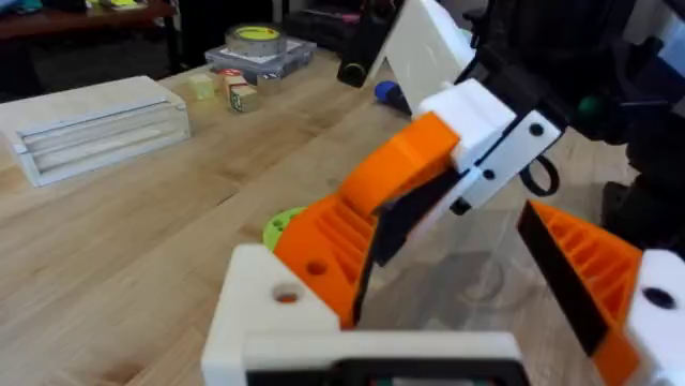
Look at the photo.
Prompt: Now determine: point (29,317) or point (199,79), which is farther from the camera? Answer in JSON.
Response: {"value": "point (199,79)"}

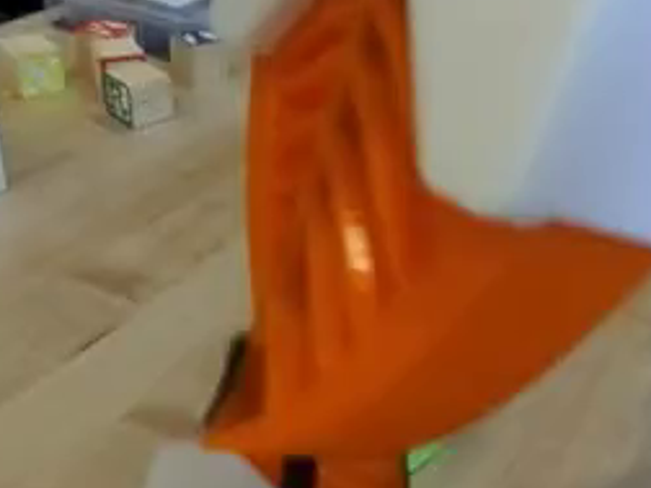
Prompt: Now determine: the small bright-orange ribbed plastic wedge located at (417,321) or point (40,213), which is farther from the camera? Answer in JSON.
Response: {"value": "point (40,213)"}

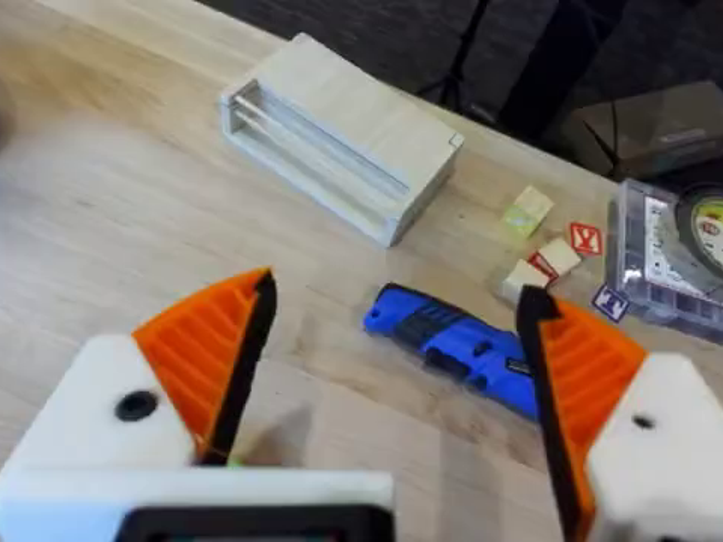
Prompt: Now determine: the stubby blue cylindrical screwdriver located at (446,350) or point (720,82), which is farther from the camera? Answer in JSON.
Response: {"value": "point (720,82)"}

